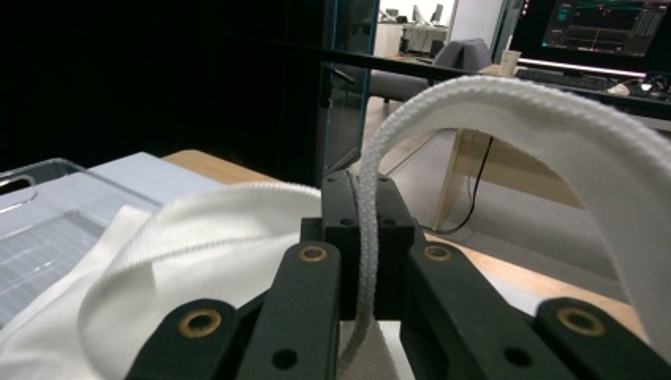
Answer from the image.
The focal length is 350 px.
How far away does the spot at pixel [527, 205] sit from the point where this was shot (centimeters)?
205.3 cm.
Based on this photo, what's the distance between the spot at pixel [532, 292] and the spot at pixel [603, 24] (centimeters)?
144.6 cm.
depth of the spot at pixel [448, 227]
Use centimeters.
176.3 cm.
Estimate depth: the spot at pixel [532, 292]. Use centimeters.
41.5 cm.
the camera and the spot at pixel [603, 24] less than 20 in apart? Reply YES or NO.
NO.
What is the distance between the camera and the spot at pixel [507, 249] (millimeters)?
1649 mm.
